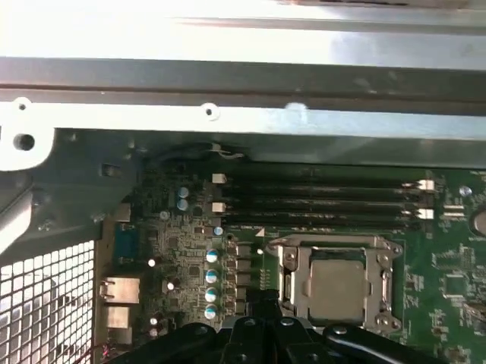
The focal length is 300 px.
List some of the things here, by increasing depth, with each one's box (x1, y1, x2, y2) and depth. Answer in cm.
1. blue silver capacitor: [205, 287, 217, 303]; 21.6 cm
2. blue silver capacitor: [205, 269, 218, 284]; 21.7 cm
3. blue silver capacitor: [204, 304, 217, 320]; 21.7 cm
4. silver computer processor: [308, 260, 367, 322]; 21.7 cm
5. blue silver capacitor: [206, 249, 218, 263]; 21.8 cm
6. blue silver capacitor: [177, 199, 189, 211]; 21.9 cm
7. blue silver capacitor: [178, 187, 190, 199]; 21.9 cm
8. green motherboard: [115, 160, 486, 364]; 22.6 cm
9. black memory slot: [222, 215, 421, 230]; 22.6 cm
10. black memory slot: [225, 196, 418, 216]; 22.6 cm
11. black memory slot: [221, 186, 421, 202]; 22.7 cm
12. black memory slot: [226, 174, 418, 189]; 22.7 cm

